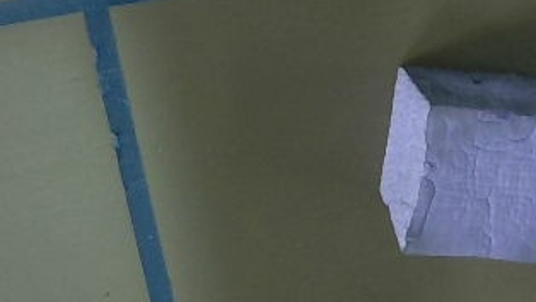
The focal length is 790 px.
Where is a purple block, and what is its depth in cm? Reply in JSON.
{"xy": [490, 169], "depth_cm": 29.8}
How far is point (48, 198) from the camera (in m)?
0.337
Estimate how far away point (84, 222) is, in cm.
34.3
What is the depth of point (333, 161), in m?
0.349
